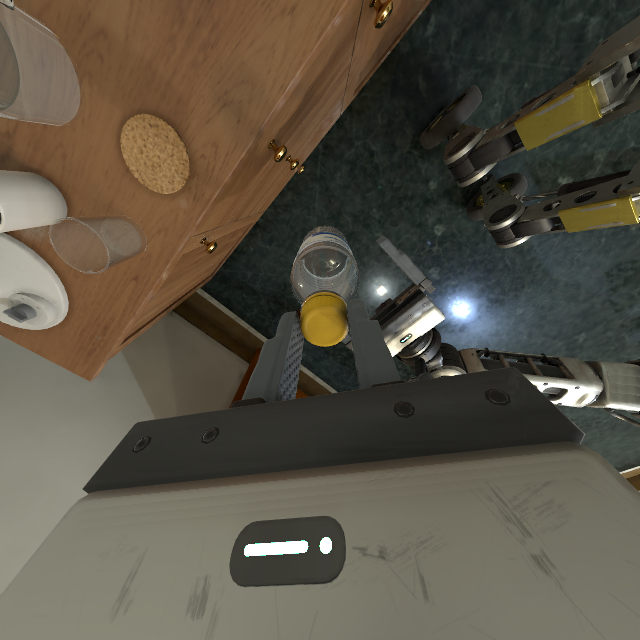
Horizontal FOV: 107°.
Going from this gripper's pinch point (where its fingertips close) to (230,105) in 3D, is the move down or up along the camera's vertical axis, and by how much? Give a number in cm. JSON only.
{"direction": "up", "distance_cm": 30.0}

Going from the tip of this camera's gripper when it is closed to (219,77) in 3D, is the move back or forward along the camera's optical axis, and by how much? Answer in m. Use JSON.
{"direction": "forward", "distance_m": 0.164}

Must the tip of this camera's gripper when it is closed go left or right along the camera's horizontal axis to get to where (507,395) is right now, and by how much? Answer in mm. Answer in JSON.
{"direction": "right", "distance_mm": 39}

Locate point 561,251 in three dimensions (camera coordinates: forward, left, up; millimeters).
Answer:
(1188, -1217, 345)

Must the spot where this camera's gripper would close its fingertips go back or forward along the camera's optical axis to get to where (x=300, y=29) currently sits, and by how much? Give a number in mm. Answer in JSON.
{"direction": "forward", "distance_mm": 141}

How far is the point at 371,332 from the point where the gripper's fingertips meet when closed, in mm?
49

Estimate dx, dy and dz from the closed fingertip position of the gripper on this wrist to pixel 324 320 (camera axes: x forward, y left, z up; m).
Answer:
(-0.010, 0.000, -0.001)

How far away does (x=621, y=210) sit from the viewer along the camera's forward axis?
481 mm

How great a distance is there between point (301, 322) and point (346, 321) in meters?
0.027

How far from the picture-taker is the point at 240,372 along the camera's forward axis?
1.365m

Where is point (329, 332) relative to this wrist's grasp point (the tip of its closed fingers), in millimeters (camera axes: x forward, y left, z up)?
(-6, -3, -8)

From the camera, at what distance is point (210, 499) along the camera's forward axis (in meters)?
0.048

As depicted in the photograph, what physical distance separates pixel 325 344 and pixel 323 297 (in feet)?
0.098

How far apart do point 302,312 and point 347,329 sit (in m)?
0.030

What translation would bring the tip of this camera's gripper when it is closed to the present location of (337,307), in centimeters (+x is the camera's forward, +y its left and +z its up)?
(-1.3, -0.8, 0.7)

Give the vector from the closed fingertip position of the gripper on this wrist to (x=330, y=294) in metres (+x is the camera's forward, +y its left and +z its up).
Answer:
(-0.002, -0.004, 0.016)

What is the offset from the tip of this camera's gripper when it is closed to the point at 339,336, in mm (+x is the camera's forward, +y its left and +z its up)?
(-5, -9, -11)

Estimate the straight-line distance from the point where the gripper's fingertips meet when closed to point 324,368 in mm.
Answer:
1477

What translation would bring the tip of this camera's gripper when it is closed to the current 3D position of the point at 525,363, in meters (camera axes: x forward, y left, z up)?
(0.202, -0.307, -0.066)

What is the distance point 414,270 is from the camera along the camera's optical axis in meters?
0.289
